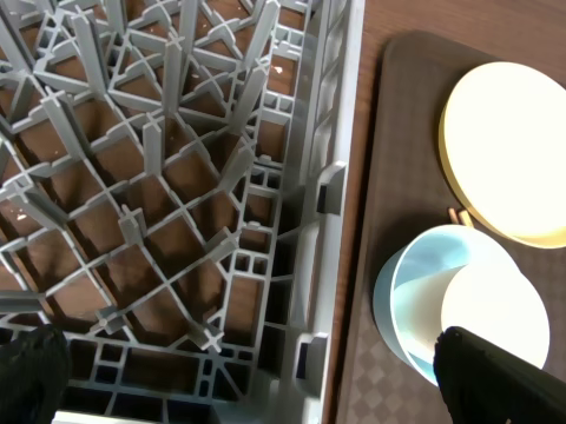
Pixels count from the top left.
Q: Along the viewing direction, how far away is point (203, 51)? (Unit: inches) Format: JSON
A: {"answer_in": 12.1}
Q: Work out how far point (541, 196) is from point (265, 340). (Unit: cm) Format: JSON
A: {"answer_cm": 30.9}
